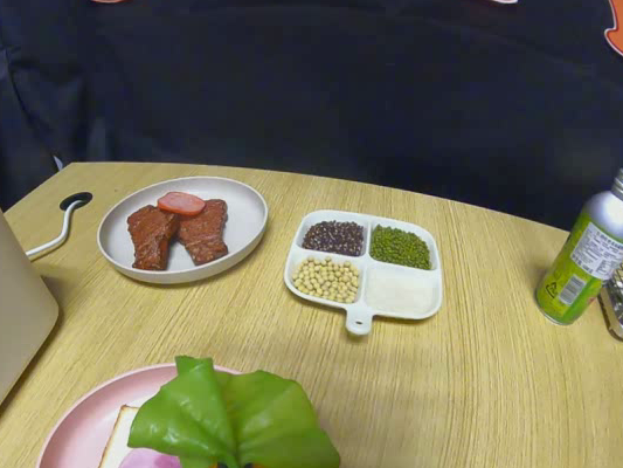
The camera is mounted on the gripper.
what depth is the pink plate @ [63, 461] at
Report lengths in metres.
Answer: Roughly 0.178 m from the viewpoint.
Less than 0.073 m from the camera: is that where the leafy greens @ [233, 421] is? (yes/no)
Answer: no
What is the distance between the camera and the point at [464, 273] in metres?
Answer: That's 0.409 m.
Identify whichever of the point at [37, 91] and the point at [403, 303] lies farther from the camera.
Answer: That would be the point at [37, 91].
Depth estimate for the point at [275, 167], please. Report lengths in metres.
Answer: Approximately 0.717 m.
camera to the point at [207, 433] longer than camera to the point at [521, 260]? (yes/no)
Answer: no
Length of the straight line joining the pink plate @ [63, 461] and the leafy greens @ [233, 421] in metres?
Answer: 0.171 m or so.
